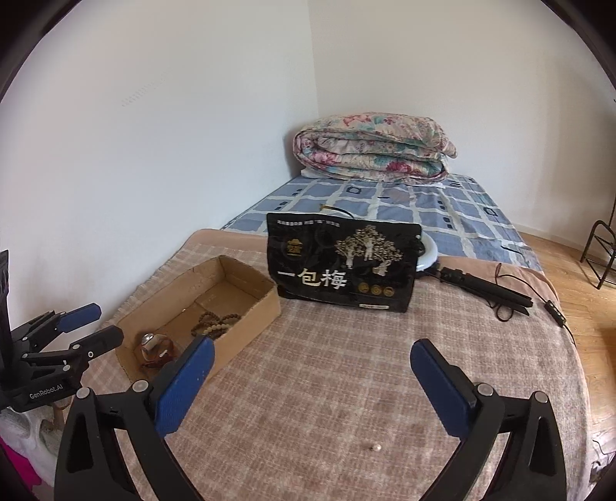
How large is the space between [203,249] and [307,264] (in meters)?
0.348

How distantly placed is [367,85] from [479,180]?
929 mm

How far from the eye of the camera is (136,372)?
25.9 centimetres

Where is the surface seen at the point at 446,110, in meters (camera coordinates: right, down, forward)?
(0.820, -0.944, 1.010)

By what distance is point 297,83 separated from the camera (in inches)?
39.02

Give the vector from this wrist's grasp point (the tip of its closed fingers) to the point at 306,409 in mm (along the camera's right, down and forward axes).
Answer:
(-6, 135, 123)

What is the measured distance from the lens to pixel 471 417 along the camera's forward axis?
0.052 m

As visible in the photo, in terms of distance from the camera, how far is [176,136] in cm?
48.6

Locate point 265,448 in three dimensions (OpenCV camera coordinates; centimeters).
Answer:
(-5.2, 20.7, 21.0)

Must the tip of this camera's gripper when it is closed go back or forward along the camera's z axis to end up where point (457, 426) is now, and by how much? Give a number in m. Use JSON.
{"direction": "back", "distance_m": 0.074}

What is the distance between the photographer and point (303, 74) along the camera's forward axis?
3.369ft

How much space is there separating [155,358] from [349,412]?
0.979 ft

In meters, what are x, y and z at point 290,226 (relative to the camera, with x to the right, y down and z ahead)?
(-0.031, -0.064, 0.361)

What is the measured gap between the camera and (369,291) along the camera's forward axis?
357 millimetres

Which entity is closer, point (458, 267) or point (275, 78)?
point (458, 267)

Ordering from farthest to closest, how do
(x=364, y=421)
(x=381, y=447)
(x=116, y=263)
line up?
(x=116, y=263) → (x=364, y=421) → (x=381, y=447)

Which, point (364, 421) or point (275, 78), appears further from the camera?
point (275, 78)

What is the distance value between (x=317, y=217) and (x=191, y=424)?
0.340m

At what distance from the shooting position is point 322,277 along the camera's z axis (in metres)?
0.375

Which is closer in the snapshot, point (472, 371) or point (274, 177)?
point (472, 371)

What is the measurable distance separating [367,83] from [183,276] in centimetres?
145.3

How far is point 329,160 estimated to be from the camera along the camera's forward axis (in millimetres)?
1012

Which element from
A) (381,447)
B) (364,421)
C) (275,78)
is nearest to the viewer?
(381,447)

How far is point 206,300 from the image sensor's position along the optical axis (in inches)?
16.30

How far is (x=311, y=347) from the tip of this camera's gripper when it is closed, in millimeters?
215

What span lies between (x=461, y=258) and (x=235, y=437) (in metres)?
0.554

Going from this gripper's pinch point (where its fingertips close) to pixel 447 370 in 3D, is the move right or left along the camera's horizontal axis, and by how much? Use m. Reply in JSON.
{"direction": "right", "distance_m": 0.052}
